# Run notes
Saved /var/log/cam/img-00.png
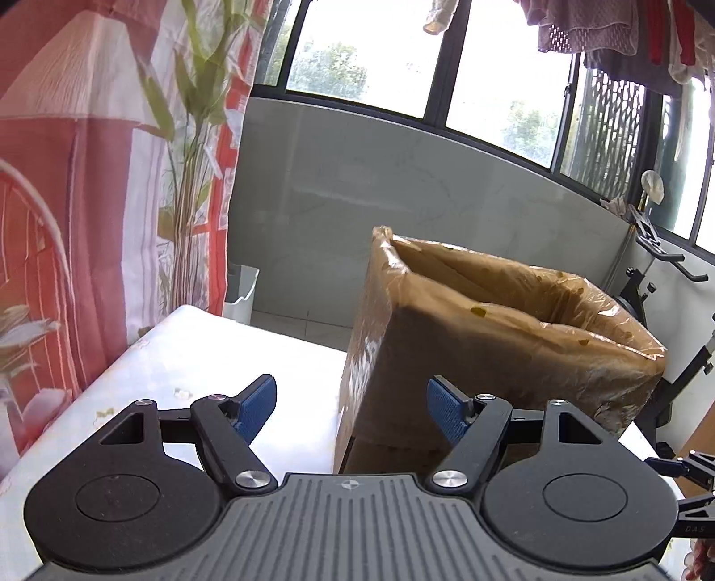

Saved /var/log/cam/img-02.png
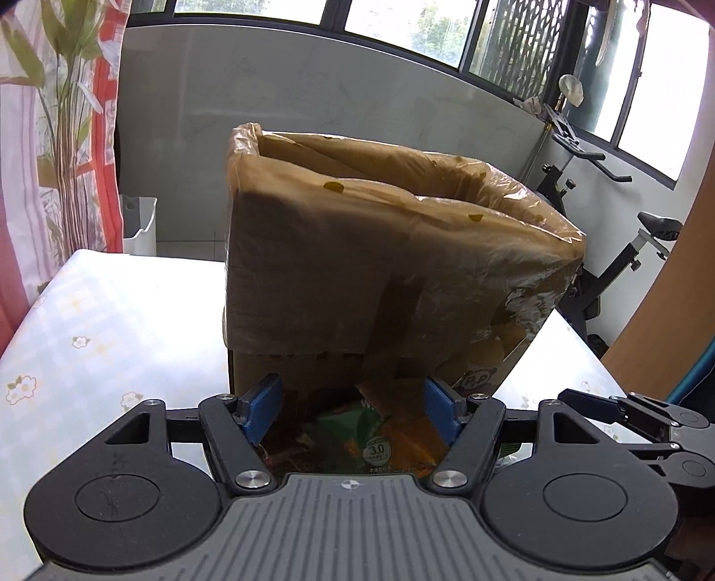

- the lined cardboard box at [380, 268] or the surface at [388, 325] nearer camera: the lined cardboard box at [380, 268]
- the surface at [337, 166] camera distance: 34 cm
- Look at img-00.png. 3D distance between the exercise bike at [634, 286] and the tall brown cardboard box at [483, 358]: 167 cm
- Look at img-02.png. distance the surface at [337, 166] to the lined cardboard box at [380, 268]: 19 cm
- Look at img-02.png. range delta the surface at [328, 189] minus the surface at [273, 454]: -9 cm
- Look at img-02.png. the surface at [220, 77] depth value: 102 cm
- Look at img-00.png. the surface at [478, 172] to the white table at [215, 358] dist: 137 cm
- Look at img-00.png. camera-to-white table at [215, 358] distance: 44 cm
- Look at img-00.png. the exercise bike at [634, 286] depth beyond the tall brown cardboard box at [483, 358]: 101 cm
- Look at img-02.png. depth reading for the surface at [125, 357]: 30 cm
